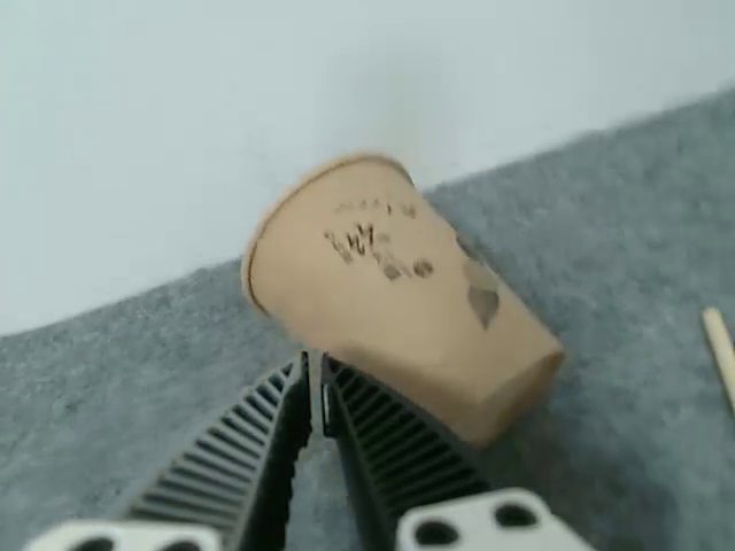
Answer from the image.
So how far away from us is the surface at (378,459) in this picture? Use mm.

91

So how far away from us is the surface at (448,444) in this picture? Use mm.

93

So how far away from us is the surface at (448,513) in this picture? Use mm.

75

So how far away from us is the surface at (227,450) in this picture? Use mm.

90

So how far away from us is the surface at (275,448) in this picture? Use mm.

94

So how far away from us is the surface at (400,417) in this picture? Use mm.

101

